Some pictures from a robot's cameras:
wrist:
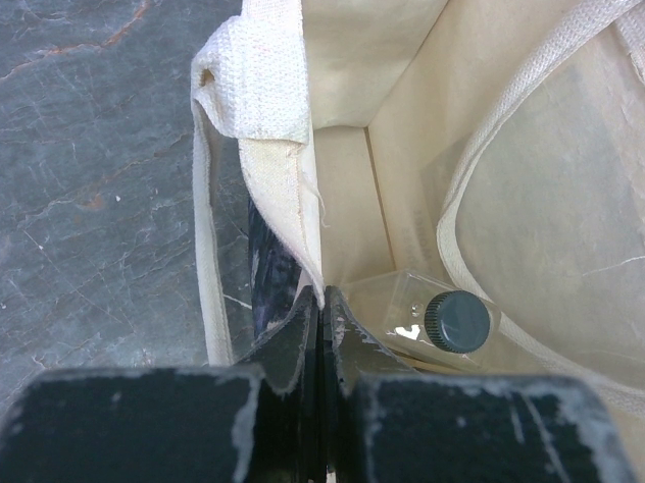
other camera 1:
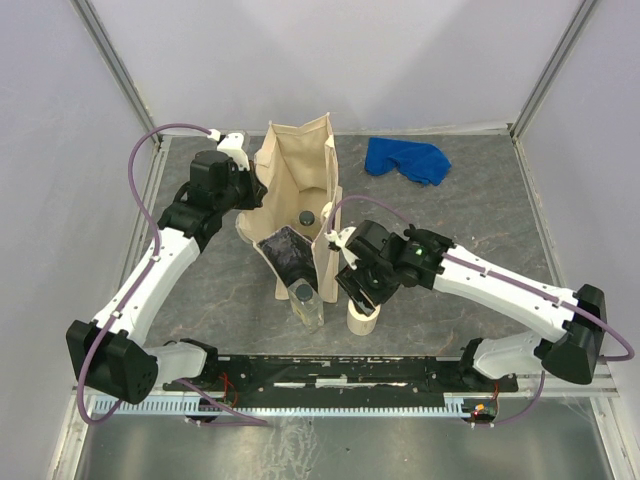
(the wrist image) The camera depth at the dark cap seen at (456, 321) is 223 millimeters.
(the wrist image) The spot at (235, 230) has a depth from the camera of 378 millimeters.
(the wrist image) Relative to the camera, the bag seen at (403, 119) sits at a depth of 343 millimeters.
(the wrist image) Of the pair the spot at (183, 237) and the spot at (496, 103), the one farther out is the spot at (183, 237).
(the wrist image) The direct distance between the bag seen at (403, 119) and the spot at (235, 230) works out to 183 millimeters.
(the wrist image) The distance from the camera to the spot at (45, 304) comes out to 328 millimeters.
